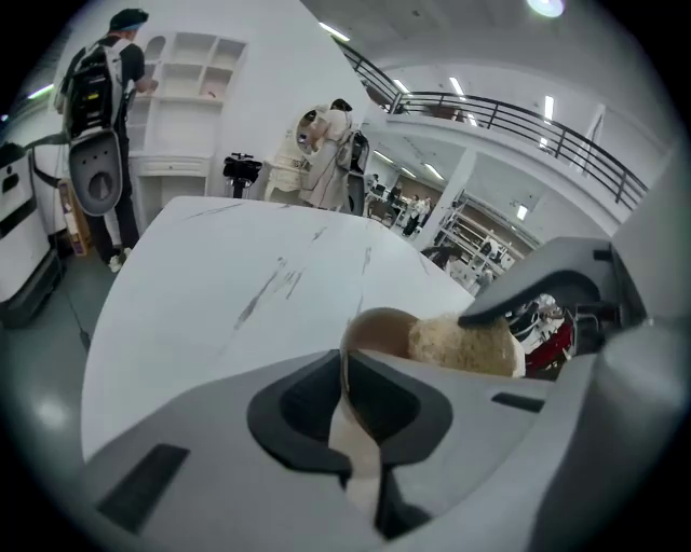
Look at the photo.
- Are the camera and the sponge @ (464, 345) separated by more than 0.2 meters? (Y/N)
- N
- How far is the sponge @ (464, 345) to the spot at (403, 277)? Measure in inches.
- approximately 10.1 inches
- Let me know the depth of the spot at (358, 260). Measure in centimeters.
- approximately 32.3 centimeters
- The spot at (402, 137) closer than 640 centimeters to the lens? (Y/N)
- Y
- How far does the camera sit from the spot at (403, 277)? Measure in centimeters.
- approximately 33.4 centimeters
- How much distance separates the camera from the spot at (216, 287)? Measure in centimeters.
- approximately 15.6 centimeters
